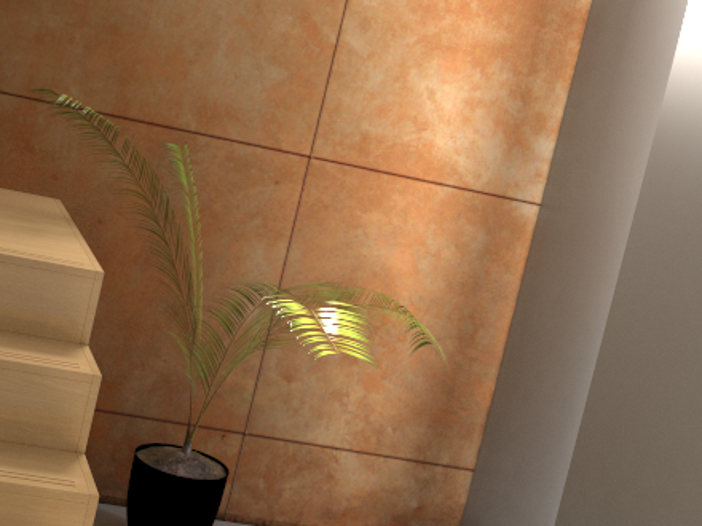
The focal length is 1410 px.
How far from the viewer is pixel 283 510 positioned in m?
4.70

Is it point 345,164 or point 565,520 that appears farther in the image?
point 345,164

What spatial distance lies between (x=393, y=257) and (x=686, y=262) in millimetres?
1144

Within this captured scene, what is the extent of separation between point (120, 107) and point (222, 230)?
51cm

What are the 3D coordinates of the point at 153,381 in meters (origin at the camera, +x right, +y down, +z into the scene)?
(-0.62, 0.37, 4.47)

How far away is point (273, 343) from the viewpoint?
4.56m

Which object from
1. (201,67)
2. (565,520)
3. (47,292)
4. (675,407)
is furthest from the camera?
(201,67)

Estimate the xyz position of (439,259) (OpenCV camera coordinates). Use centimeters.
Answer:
(28, -2, 467)

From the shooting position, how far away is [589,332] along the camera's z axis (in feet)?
14.1

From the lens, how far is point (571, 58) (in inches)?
184

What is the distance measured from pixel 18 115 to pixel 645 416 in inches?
77.4

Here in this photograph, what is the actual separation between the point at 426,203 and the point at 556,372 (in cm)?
66

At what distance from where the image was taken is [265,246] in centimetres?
448

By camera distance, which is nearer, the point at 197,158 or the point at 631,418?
the point at 631,418

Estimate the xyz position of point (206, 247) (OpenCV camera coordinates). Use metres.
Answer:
(-0.45, -0.05, 4.43)

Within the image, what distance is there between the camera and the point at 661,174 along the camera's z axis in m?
3.85

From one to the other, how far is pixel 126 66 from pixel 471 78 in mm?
1119

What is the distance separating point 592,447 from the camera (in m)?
3.95

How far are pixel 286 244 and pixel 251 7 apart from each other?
76cm

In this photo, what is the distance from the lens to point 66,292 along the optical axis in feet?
10.8

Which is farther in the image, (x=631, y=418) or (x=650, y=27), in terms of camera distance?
(x=650, y=27)

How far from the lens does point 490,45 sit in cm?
457

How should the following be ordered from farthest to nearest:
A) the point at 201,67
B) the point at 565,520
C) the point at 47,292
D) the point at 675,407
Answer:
the point at 201,67, the point at 565,520, the point at 675,407, the point at 47,292
